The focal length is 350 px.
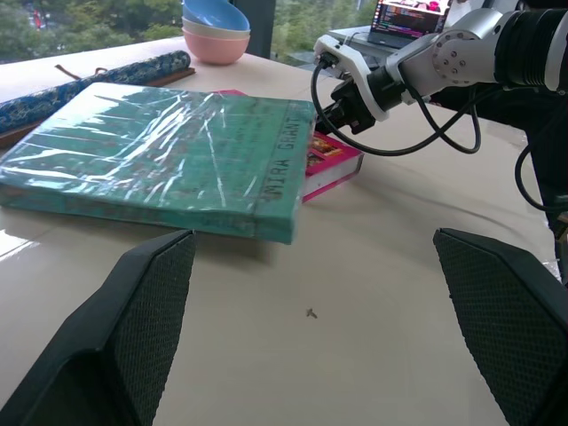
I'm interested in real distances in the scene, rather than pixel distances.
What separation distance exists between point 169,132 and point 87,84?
0.210 meters

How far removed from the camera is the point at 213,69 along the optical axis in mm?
686

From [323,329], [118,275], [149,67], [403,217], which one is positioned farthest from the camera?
[149,67]

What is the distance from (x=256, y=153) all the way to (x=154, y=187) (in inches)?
3.53

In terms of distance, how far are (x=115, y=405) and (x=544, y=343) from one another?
0.076m

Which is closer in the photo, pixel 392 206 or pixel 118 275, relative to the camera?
pixel 118 275

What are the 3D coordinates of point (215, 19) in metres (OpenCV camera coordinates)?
(-0.141, -0.399, 0.702)

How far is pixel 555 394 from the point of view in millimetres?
62

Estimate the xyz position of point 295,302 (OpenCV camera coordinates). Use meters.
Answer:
(0.007, 0.057, 0.231)

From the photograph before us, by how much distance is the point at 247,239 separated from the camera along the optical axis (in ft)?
0.899

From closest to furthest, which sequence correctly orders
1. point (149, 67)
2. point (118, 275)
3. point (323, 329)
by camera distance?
1. point (118, 275)
2. point (323, 329)
3. point (149, 67)

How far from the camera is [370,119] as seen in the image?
390 millimetres

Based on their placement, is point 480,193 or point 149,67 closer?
point 480,193

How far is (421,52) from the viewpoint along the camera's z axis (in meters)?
0.338

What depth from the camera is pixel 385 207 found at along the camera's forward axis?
13.46 inches

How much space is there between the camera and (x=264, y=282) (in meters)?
0.240

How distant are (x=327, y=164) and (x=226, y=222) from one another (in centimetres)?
14.4

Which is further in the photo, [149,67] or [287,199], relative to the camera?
[149,67]

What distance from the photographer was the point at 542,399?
0.200 ft

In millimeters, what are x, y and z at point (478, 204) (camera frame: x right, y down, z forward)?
(210, -12, 375)

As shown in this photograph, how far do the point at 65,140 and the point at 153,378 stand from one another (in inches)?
12.46

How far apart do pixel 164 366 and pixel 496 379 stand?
0.071 m

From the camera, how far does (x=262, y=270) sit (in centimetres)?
24.8
